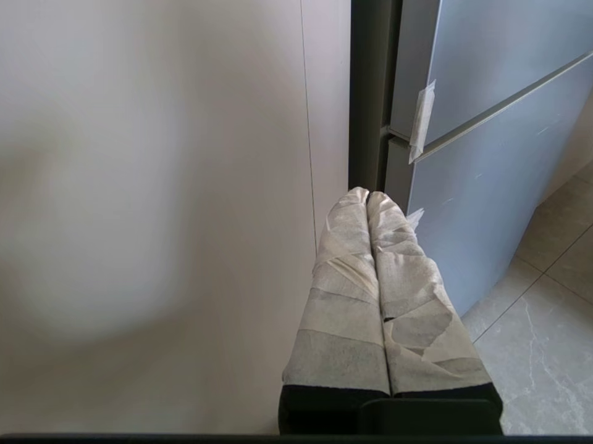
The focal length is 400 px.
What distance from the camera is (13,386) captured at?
1.370 ft

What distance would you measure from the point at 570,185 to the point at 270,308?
147.0cm

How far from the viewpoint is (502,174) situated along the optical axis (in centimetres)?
73.4

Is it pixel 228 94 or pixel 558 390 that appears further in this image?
pixel 558 390

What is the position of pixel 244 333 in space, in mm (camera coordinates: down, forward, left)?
(169, 626, 78)

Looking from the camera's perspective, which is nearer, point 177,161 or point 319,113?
point 177,161

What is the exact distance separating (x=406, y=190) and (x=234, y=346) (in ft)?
1.14

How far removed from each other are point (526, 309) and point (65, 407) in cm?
121.1

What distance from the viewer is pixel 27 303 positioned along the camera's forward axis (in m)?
0.38

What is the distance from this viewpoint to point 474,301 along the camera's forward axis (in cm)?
115.8

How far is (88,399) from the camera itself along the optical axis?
491 millimetres

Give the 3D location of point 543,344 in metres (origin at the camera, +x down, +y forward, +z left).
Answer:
(0.357, 1.122, -0.718)

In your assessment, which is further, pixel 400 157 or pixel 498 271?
pixel 498 271

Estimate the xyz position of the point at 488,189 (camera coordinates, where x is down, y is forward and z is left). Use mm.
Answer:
(-61, 725, -355)

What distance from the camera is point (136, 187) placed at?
379mm

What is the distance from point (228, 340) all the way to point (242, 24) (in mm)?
429

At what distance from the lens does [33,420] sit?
0.46m

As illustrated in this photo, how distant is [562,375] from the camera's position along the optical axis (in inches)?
41.74

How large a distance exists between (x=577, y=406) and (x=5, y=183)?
4.213ft

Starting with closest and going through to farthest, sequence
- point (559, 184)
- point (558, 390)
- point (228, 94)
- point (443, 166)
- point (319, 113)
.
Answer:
point (228, 94)
point (319, 113)
point (443, 166)
point (558, 390)
point (559, 184)

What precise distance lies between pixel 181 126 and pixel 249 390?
0.54m

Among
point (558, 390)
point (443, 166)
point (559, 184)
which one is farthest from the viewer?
point (559, 184)

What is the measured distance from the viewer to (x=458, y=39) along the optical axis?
42.5cm
